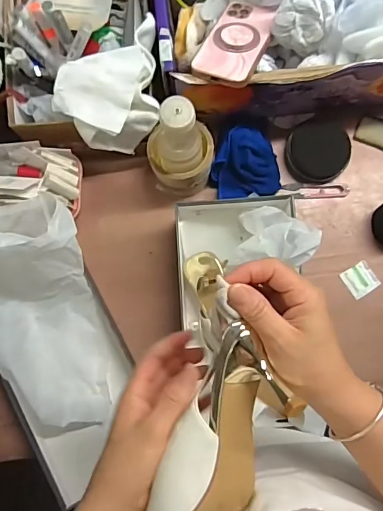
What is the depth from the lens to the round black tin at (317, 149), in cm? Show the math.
Edge pixels: (284, 153), (351, 153)
Real size parallel to the image plane ≈ 10.0 cm
Apparent size = 351 - 284 = 67 px
Focal length ≈ 440 px
Distance = focal length · real size / apparent size = 440 · 10.0 / 67 = 65.7 cm
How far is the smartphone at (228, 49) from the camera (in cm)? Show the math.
Edge pixels: (255, 5), (217, 80)
Real size parallel to the image plane ≈ 10.7 cm
Apparent size = √((255 - 217)² + (80 - 5)²) = 84 px
Distance = focal length · real size / apparent size = 440 · 10.7 / 84 = 56.0 cm
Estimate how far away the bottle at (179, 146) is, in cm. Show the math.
Edge pixels: (180, 95), (180, 197)
Real size parallel to the image plane ≈ 13.3 cm
Apparent size = 197 - 95 = 102 px
Distance = focal length · real size / apparent size = 440 · 13.3 / 102 = 57.4 cm
